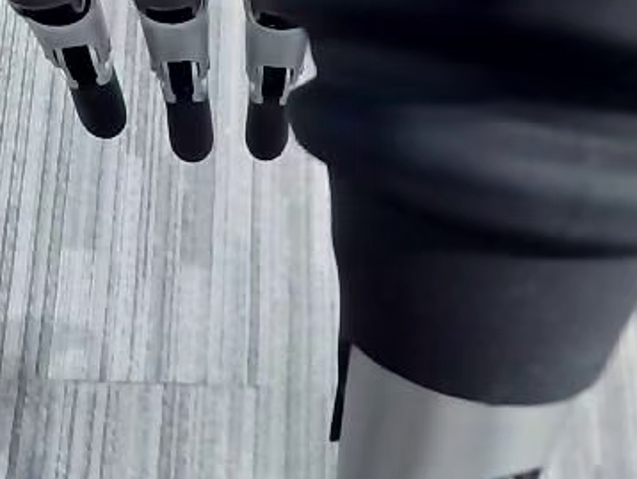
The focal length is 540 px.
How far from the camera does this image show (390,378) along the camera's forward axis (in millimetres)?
67

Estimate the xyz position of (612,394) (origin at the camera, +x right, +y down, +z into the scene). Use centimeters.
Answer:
(40.5, 21.3, 77.2)

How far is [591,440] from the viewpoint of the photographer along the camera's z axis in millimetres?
732

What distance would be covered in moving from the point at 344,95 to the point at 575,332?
0.04m

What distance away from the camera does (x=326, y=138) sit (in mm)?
63

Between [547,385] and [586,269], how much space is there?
1.5cm

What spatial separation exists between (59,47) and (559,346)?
129 millimetres

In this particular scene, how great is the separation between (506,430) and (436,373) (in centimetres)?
1.1

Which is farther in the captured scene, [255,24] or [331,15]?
[255,24]

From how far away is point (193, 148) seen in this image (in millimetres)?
183

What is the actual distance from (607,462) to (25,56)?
2.711ft

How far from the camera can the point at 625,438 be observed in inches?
30.33

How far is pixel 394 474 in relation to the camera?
72 millimetres

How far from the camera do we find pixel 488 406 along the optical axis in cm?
6.5

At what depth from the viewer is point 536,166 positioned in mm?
54

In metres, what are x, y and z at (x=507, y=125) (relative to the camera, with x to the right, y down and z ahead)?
(0.019, -0.011, 0.055)

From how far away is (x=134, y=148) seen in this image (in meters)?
0.46

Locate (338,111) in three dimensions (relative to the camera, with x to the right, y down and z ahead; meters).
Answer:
(0.002, -0.015, 0.061)

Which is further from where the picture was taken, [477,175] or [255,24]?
[255,24]
